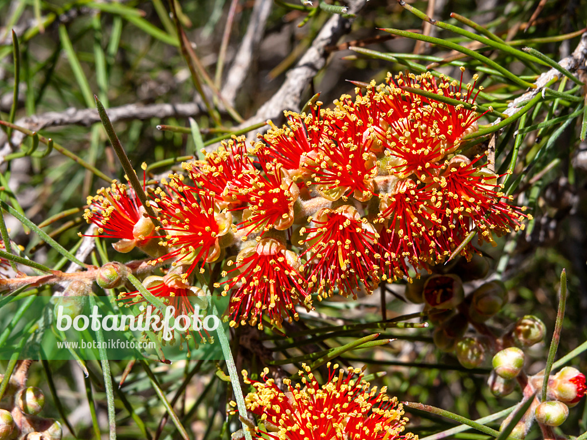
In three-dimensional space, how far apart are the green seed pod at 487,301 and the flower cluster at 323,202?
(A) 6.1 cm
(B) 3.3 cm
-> (B)
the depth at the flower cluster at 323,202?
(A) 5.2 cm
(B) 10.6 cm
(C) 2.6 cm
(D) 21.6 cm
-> (B)
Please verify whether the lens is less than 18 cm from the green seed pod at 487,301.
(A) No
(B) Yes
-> (B)
